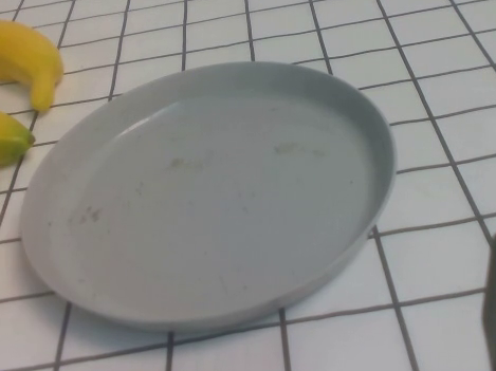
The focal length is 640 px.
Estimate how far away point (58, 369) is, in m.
0.274
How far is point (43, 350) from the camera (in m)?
0.282
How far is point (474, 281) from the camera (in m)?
0.276
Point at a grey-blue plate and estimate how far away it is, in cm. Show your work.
Location: (213, 192)
Opposite edges: (33, 268), (388, 126)
Size in the image = √((388 - 33)² + (268 - 126)²) = 382 px
Real size ≈ 18.7 cm
Distance = focal length × real size / size in the image = 640 × 18.7 / 382 = 31.3 cm
